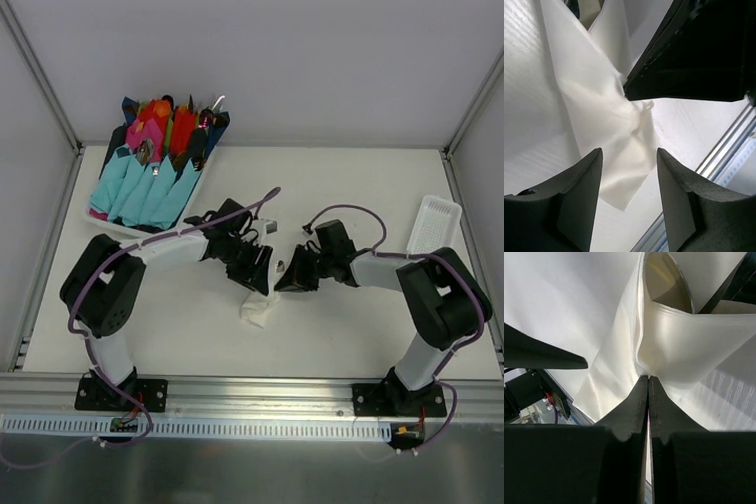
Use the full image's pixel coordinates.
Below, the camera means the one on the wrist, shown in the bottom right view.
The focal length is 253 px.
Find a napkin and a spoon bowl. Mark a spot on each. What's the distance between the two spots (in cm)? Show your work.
Napkin: pixel (701, 343), depth ≈ 12.9 cm
Spoon bowl: pixel (669, 279), depth ≈ 12.9 cm
Difference across the image ≈ 3.7 cm
Depth difference = 12.9 − 12.9 = 0.0 cm
Straight-line distance = √(difference across the image² + depth difference²) = √(3.7² + 0.0²) = 3.7 cm
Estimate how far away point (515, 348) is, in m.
0.164
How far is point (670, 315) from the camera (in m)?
0.127
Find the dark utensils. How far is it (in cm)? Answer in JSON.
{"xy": [753, 263], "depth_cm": 9.8}
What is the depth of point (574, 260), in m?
0.217
